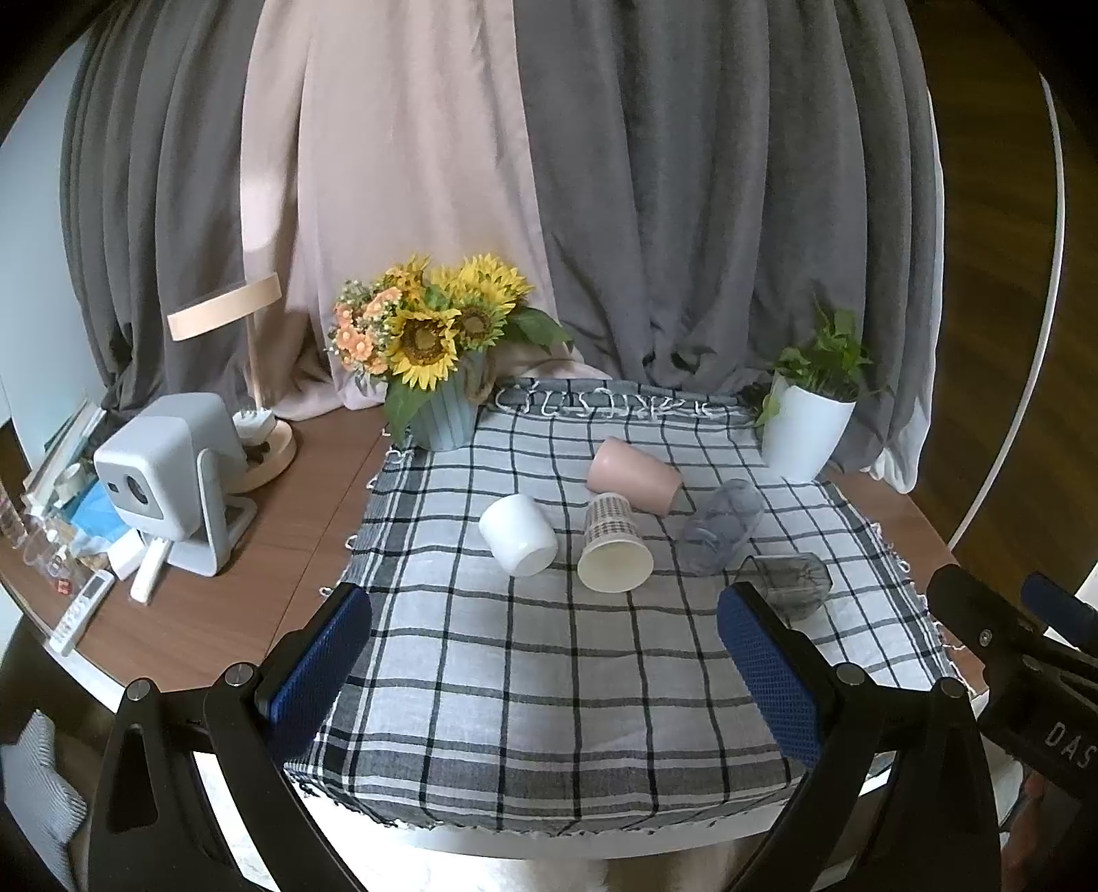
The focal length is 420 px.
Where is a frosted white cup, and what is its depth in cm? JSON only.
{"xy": [516, 531], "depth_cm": 39.8}
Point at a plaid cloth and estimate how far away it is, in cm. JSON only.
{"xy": [547, 704], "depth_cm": 30.7}
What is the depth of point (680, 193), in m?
0.493
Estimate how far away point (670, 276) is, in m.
0.569
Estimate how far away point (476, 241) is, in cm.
55.3
